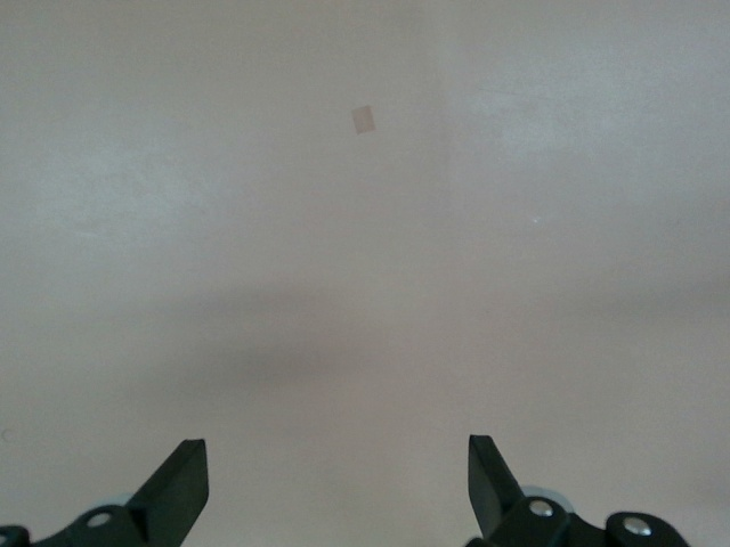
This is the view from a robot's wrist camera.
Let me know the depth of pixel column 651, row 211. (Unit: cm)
~53.4 cm
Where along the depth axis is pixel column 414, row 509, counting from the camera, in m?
~0.631 m
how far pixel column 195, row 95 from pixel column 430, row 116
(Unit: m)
~0.288 m
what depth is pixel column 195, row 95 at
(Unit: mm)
~538 mm
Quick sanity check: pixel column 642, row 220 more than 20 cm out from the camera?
yes
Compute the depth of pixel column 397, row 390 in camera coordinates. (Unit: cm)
~59.8 cm
